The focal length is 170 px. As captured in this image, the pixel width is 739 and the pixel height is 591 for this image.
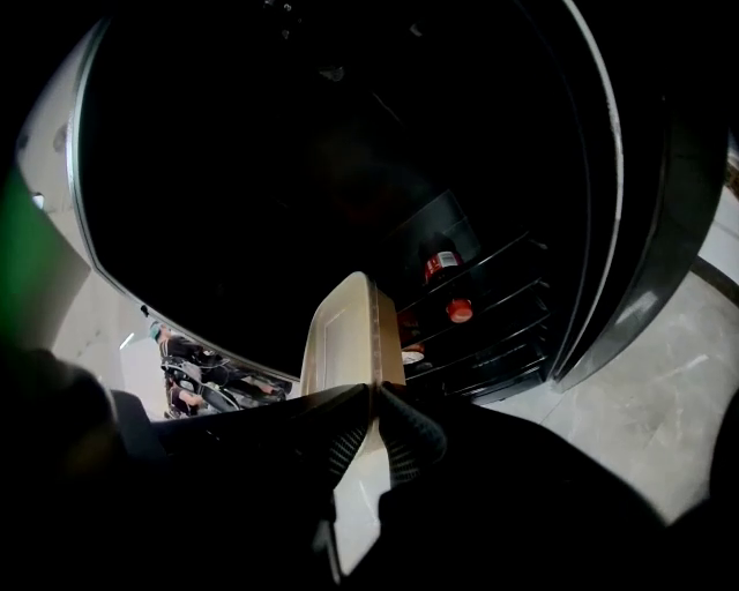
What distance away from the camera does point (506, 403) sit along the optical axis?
0.555m

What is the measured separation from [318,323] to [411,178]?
30.8 centimetres

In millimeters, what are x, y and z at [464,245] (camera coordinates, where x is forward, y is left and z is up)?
(347, -200, 115)

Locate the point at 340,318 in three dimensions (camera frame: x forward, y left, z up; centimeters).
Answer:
(19.3, 3.6, -2.2)

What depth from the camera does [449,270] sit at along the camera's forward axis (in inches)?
8.28

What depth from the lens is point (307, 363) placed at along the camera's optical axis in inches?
7.86

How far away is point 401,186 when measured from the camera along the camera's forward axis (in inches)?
12.02

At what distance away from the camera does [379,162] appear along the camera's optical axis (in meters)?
0.279

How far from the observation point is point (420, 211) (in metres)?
0.333

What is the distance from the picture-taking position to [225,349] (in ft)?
0.577

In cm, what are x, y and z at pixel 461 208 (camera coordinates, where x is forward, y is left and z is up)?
(30.9, -17.8, 18.1)

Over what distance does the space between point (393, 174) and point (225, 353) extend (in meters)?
0.394

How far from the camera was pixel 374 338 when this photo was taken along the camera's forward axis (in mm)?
126

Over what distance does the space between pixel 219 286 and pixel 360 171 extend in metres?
0.309

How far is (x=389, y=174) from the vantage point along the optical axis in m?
0.293

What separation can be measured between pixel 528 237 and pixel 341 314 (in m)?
0.219
